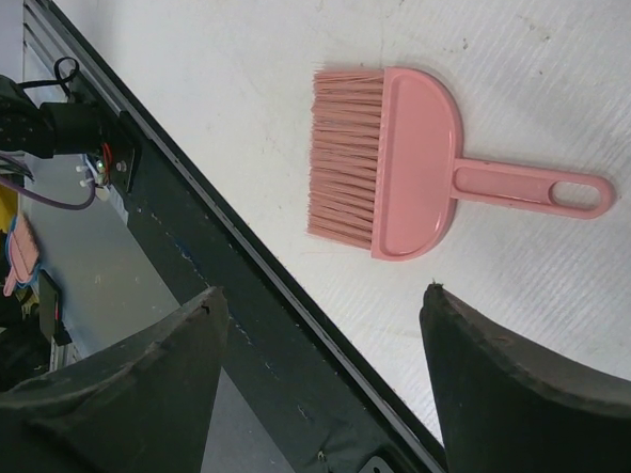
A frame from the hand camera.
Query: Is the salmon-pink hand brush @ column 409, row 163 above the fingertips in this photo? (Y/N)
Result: Y.
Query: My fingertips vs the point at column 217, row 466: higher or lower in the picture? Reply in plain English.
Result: In the picture, the fingertips appear higher than the point at column 217, row 466.
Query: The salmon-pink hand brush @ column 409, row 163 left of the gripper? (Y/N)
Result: N
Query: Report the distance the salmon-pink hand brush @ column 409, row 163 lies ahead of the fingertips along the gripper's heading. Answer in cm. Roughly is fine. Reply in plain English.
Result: 13 cm from the fingertips.
